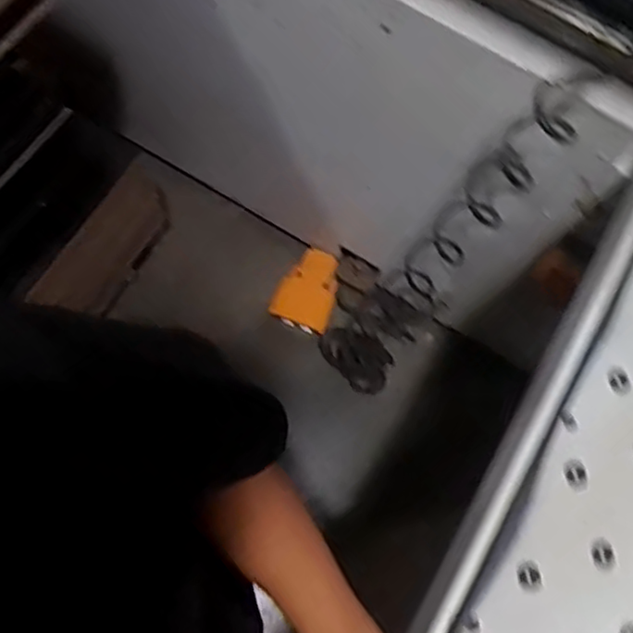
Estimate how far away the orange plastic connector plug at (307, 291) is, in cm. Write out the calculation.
Edge pixels: (325, 251), (292, 326)
Actual size ~ 18.6 cm
Size in the image = sqrt((325 - 292)**2 + (326 - 251)**2) = 82 px
Focal length ~ 650 px
Depth = focal length * actual size / size in the image = 650 * 18.6 / 82 = 147.4 cm
